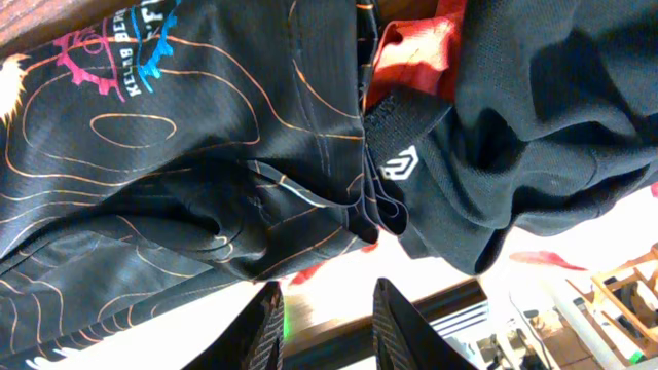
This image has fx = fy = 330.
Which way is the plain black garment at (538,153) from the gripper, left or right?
Right
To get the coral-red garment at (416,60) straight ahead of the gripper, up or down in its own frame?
Up
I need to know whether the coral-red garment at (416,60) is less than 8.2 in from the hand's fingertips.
Yes
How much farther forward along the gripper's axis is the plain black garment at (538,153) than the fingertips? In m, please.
0.058 m
